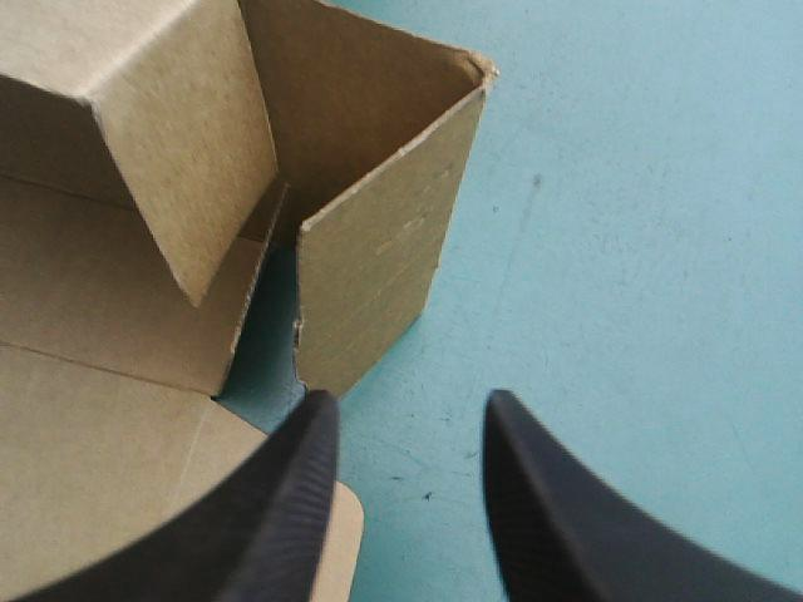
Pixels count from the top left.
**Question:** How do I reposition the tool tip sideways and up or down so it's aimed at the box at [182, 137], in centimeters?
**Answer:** left 8.2 and up 3.8

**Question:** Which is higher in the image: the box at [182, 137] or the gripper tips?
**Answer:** the box at [182, 137]

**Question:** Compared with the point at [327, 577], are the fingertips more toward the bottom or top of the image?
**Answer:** top

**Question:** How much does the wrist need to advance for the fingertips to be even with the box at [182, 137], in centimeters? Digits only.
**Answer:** 12.9

